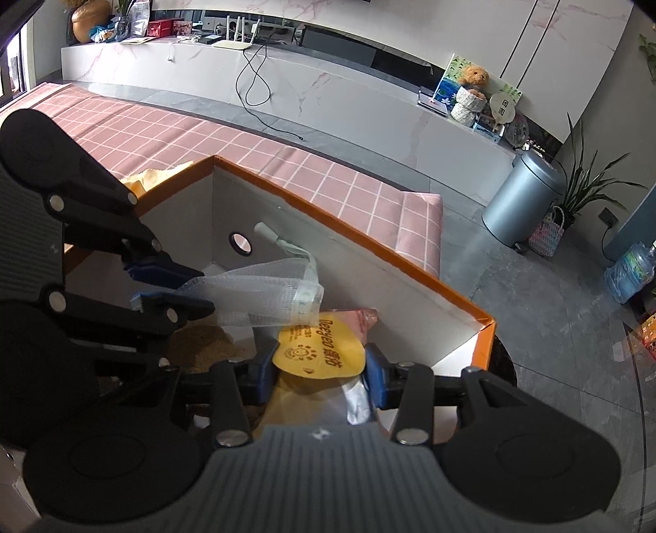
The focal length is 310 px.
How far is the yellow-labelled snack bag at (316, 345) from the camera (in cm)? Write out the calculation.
Actual size ≈ 3.9 cm
Opposite edges: (277, 349), (360, 342)
Size in pixels = √((360 − 277)² + (349 − 342)²) = 83 px
Distance from the camera = focal length × actual size ÷ size in pixels = 310 × 3.9 ÷ 83 = 14.6 cm
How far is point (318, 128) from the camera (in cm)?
133.4
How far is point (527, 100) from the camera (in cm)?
107.2
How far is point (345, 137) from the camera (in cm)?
132.8
